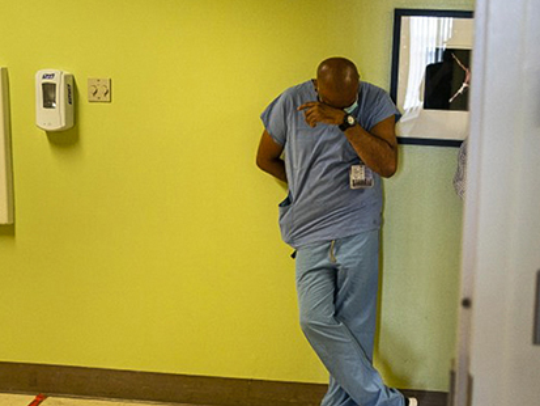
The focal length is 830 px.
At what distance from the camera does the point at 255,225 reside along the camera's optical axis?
3.73 meters

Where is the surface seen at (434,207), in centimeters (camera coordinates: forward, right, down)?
(357, 71, 2)

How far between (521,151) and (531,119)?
48mm

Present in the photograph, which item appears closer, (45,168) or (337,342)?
(337,342)

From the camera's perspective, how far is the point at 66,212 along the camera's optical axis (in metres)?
3.89

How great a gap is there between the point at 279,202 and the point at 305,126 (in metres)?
0.54

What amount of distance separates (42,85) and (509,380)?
292 cm

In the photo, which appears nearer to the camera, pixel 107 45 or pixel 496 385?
pixel 496 385

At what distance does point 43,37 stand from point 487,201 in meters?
2.98

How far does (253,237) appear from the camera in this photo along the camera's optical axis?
3745 millimetres

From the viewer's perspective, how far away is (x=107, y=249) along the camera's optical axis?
12.7 feet

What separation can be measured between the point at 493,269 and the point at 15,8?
3110 millimetres

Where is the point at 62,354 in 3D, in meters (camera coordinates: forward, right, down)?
(3.99, -0.98, 0.72)

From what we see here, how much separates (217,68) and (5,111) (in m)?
1.00

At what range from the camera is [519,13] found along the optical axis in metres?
1.19

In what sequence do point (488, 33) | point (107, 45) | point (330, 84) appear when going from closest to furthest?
point (488, 33) < point (330, 84) < point (107, 45)

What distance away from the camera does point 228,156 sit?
3711mm

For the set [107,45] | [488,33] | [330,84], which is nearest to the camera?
[488,33]

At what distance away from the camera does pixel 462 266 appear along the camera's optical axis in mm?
1255

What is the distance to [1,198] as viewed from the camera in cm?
388

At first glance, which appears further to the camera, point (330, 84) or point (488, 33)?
point (330, 84)

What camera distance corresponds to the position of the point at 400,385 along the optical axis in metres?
3.69

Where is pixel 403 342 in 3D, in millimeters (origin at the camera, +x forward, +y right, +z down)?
(3678, 596, 622)
